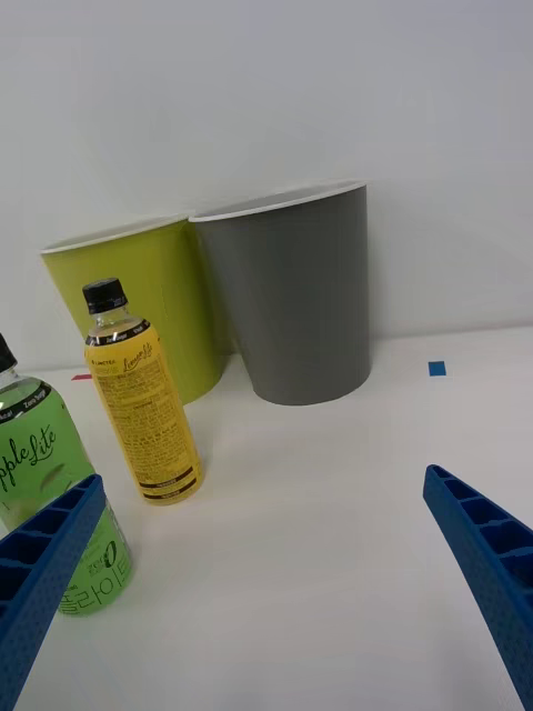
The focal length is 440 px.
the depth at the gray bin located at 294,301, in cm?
45.5
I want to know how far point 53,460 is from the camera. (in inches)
10.6
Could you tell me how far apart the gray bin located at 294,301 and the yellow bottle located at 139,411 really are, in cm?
19.4
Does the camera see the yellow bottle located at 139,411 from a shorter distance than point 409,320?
Yes.
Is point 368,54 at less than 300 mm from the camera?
No.
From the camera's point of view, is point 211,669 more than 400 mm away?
No.
